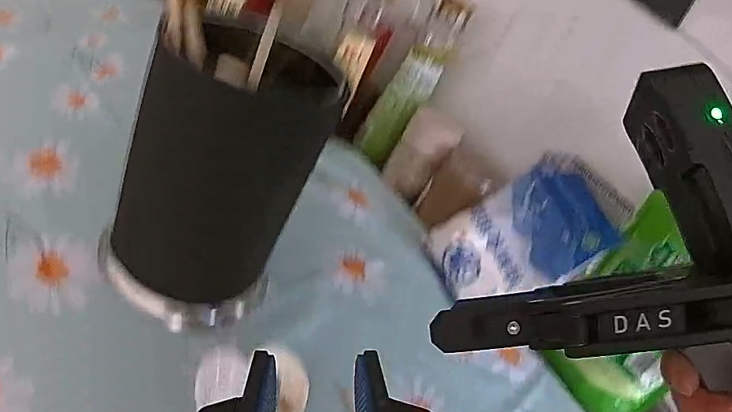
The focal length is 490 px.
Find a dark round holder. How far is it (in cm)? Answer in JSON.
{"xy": [221, 161], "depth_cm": 22.3}
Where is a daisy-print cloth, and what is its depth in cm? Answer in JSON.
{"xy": [16, 368], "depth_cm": 22.5}
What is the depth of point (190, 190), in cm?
23.4
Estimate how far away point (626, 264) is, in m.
0.366
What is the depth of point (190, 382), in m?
0.271
